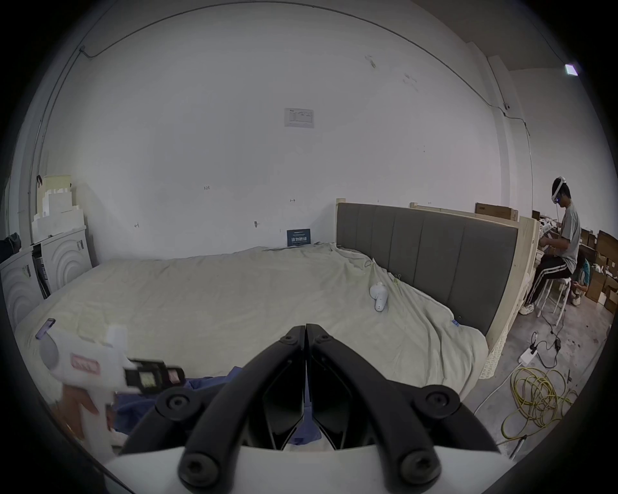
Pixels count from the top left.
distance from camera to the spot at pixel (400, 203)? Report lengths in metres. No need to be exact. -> Approx. 1.54 metres.
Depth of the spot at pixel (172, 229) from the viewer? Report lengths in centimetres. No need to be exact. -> Approx. 107 centimetres.
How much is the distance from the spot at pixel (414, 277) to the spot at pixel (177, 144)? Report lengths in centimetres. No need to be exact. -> Approx. 159 centimetres.
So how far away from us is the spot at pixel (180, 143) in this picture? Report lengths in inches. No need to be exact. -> Approx. 37 inches.
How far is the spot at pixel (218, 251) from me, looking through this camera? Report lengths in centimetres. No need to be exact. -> Approx. 121 centimetres.
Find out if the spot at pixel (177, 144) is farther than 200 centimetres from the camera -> No.
